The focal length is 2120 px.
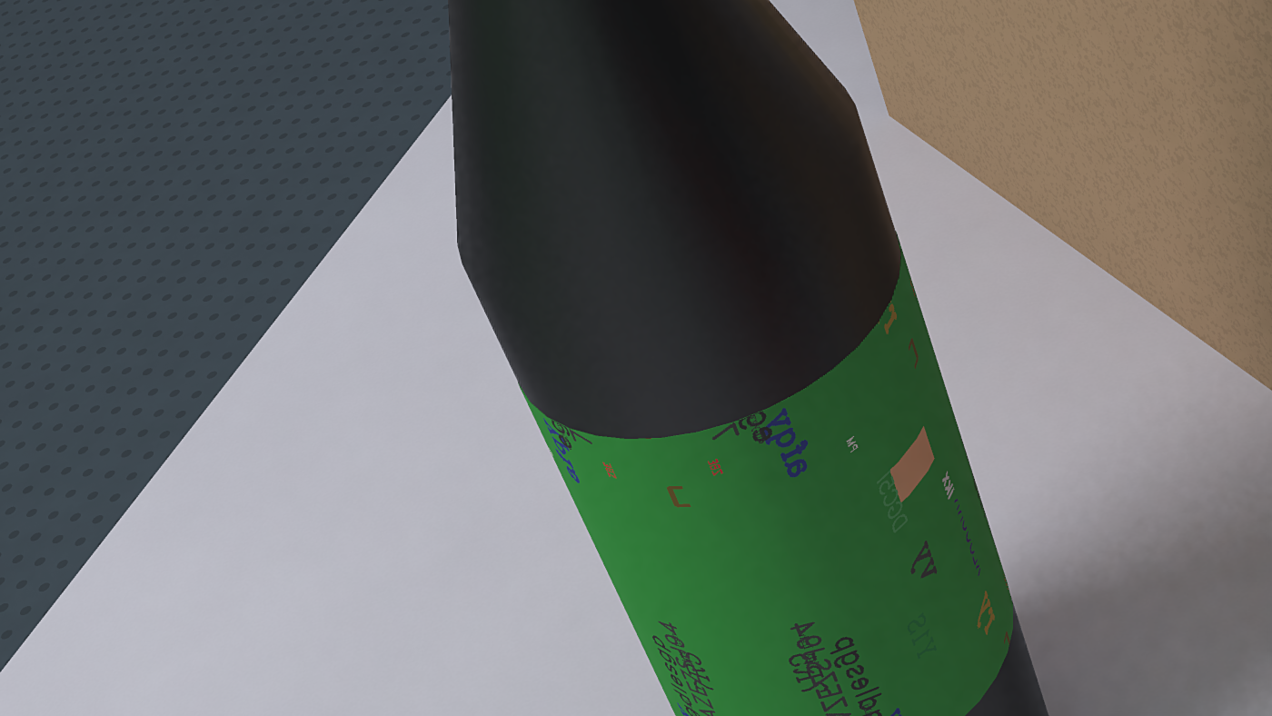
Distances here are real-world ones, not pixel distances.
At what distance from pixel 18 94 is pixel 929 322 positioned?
93.32 inches

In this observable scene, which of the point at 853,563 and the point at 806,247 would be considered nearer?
the point at 806,247

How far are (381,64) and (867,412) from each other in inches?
84.84

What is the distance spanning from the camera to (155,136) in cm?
245.0

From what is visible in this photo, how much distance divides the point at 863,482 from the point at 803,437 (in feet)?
0.048

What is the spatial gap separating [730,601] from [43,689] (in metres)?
0.230

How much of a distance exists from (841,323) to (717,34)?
0.045 meters

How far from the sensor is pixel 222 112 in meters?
2.443

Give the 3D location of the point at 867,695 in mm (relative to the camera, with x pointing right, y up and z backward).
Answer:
(35, -52, -324)

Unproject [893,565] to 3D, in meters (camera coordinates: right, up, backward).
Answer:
(0.038, -0.031, -0.313)

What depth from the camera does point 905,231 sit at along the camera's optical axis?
1.672ft

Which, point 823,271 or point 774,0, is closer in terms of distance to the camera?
point 823,271

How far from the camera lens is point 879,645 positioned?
31.9 cm

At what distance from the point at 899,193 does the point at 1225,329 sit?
0.111m

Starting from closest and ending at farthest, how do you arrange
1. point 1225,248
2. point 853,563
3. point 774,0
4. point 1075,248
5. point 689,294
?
1. point 689,294
2. point 853,563
3. point 1225,248
4. point 1075,248
5. point 774,0

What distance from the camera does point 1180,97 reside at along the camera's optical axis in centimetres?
39.7

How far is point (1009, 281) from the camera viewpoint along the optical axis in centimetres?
48.2

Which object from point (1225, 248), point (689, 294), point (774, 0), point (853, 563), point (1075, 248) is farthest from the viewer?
point (774, 0)

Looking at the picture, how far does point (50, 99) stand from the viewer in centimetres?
262.6

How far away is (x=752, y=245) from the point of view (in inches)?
10.89

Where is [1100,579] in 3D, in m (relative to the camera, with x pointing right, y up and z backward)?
(0.088, -0.042, -0.403)

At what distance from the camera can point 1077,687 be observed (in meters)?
0.385

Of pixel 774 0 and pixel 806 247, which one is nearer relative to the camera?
pixel 806 247
